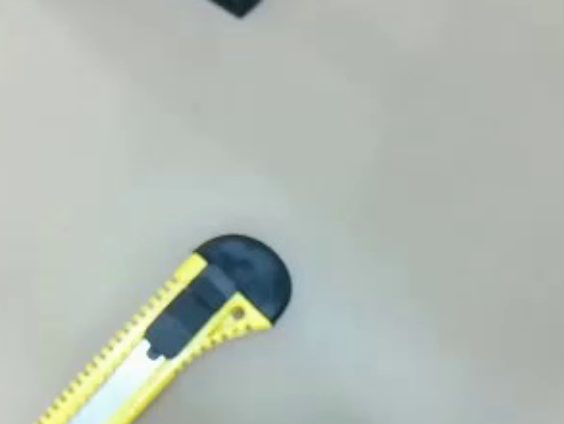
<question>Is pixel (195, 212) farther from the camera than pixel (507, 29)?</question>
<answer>Nope</answer>
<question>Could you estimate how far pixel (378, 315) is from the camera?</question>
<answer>10.0 inches</answer>
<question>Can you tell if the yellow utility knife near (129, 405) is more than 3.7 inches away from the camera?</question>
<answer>Yep</answer>
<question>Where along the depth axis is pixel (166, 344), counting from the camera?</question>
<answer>9.0 inches</answer>
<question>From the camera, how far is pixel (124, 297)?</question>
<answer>9.5 inches</answer>
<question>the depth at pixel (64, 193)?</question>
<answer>9.7 inches</answer>
